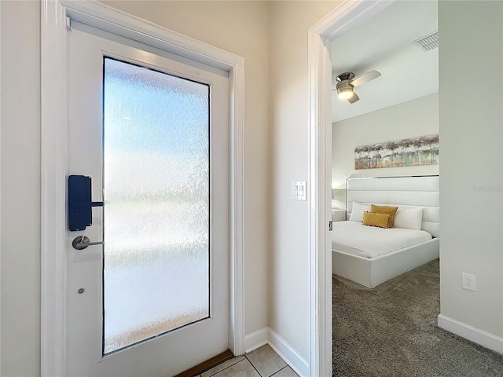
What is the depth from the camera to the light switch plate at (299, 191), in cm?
137.4
